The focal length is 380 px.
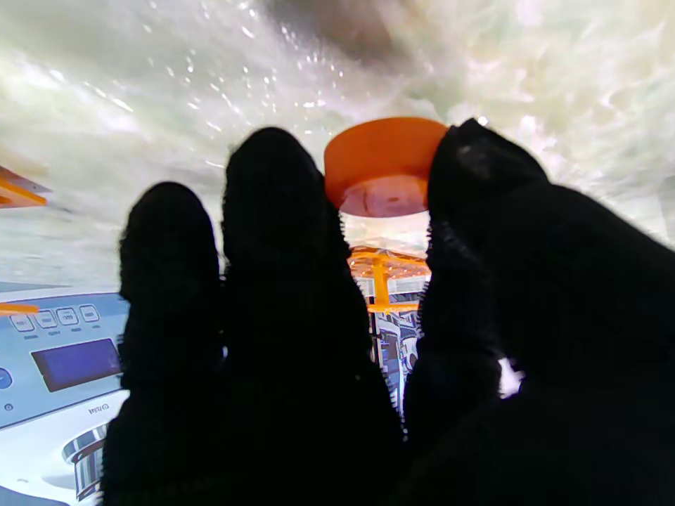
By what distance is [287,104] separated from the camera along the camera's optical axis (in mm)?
117

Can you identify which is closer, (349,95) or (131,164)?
(349,95)

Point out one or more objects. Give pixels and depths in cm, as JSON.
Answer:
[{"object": "orange cap", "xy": [383, 165], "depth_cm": 8.9}]

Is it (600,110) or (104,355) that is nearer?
(600,110)

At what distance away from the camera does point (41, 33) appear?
83mm

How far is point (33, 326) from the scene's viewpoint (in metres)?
0.553

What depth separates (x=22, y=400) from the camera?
518mm

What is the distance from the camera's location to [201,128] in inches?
5.03

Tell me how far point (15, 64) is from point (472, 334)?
139 millimetres

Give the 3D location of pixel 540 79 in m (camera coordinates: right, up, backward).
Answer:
(0.059, 0.051, -0.111)

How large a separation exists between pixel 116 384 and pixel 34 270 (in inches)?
15.00

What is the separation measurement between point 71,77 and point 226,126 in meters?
0.043

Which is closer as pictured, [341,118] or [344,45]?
[344,45]

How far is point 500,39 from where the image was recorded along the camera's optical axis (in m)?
0.094

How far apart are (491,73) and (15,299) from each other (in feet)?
2.212

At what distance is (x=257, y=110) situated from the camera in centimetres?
11.9

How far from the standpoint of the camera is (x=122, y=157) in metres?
0.144

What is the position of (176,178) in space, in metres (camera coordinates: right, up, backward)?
(-0.070, 0.033, -0.167)
